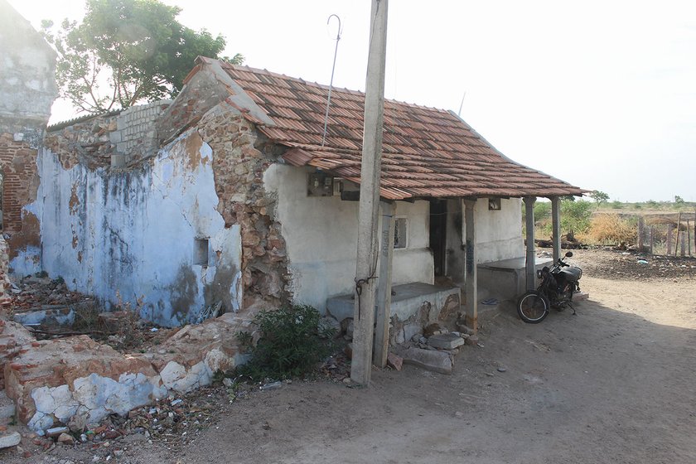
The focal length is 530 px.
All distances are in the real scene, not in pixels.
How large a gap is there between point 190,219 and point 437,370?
439cm

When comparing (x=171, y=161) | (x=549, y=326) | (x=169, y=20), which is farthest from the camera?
(x=169, y=20)

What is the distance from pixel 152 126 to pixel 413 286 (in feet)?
17.6

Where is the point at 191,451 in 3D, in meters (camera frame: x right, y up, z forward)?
(-1.46, -2.06, 4.93)

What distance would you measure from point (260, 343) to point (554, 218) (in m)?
8.11

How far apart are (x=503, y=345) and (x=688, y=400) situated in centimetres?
269

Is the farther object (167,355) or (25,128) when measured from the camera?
(25,128)

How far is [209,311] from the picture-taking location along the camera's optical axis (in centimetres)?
790

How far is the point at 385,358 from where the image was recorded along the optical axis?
7.18 metres

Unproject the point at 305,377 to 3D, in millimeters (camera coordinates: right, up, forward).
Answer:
(-539, -1838, 6652)

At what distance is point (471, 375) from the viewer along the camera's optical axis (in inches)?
293

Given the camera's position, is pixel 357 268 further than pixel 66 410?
Yes

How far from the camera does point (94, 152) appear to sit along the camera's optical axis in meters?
10.7

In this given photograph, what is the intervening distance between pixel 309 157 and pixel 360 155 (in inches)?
56.3

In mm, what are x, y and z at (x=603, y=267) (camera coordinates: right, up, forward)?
(8326, -1147, 17141)

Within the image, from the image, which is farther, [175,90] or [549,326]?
[175,90]

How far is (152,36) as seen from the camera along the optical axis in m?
20.1

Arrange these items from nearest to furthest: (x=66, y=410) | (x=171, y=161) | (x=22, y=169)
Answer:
(x=66, y=410) < (x=171, y=161) < (x=22, y=169)

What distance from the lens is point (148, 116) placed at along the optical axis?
30.3 feet

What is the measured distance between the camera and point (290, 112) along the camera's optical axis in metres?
8.45

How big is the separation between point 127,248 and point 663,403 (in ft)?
28.7

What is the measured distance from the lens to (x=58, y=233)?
1157 cm

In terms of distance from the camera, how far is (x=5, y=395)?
5.29 m
